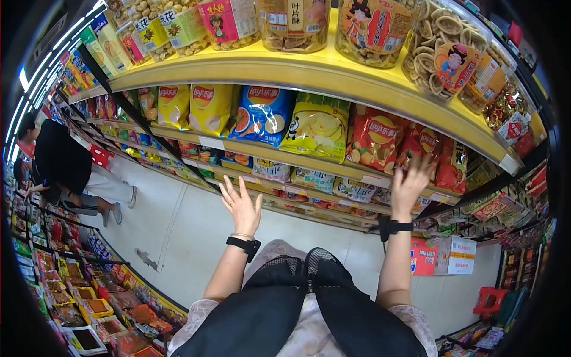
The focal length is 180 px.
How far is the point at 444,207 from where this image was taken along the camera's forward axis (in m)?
0.57

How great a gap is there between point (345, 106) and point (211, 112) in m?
0.34

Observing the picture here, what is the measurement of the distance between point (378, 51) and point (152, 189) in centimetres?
203.2

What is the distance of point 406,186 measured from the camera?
1.169ft

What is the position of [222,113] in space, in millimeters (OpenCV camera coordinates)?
(-164, -155, 460)

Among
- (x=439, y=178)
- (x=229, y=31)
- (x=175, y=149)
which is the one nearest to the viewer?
(x=229, y=31)

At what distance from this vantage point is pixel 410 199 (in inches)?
14.02

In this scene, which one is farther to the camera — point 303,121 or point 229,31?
point 303,121

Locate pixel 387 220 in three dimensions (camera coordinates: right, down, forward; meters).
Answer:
(0.272, 0.128, 0.408)

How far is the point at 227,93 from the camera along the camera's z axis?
430mm

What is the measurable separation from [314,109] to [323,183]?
32.0cm

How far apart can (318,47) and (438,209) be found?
2.764 ft

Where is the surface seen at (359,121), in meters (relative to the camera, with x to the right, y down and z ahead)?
(0.187, -0.121, 0.407)

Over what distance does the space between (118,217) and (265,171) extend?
1.94 metres

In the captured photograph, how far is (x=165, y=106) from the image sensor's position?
46.9 cm

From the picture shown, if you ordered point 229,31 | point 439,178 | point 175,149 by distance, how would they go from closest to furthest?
point 229,31 < point 439,178 < point 175,149

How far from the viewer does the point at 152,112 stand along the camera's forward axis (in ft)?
1.69

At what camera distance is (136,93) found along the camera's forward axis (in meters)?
0.48

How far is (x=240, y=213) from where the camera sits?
1.521 ft

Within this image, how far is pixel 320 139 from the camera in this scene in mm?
423

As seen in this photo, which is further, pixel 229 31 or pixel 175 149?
pixel 175 149

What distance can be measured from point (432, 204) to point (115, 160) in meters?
2.89
